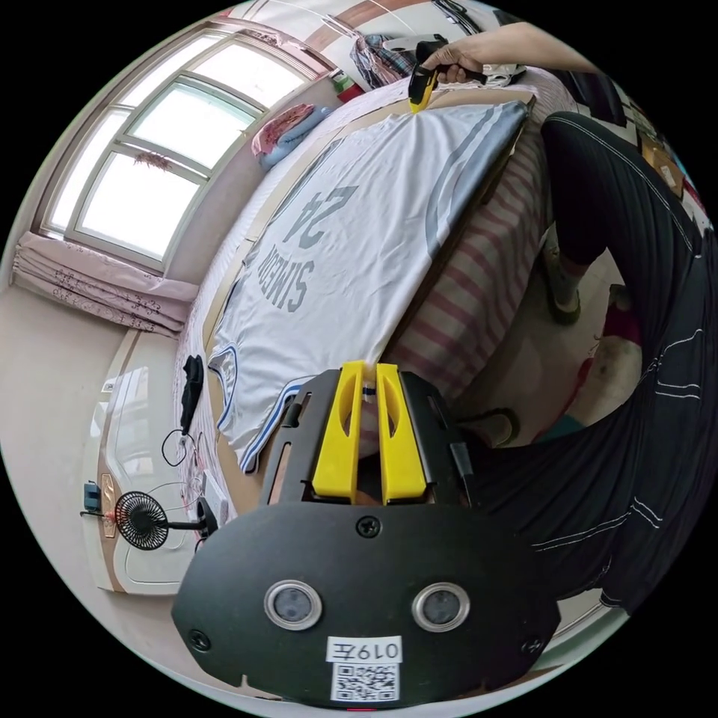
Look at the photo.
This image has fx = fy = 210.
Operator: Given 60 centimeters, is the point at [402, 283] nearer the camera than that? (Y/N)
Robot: Y
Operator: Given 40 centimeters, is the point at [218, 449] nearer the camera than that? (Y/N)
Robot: N
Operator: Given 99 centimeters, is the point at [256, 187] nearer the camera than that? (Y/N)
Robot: N
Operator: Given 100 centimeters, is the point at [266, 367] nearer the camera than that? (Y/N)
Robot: Y
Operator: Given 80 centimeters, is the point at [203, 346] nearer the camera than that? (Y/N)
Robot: N
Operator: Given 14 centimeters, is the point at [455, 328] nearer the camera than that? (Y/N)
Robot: N
